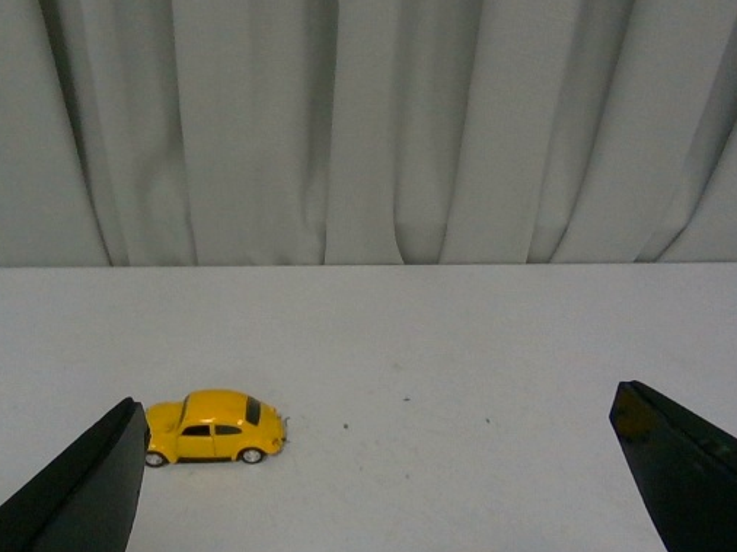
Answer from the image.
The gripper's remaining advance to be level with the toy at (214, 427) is 7.9 in.
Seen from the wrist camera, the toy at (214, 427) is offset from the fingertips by 2.7 in left.
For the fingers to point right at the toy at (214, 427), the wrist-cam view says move down.
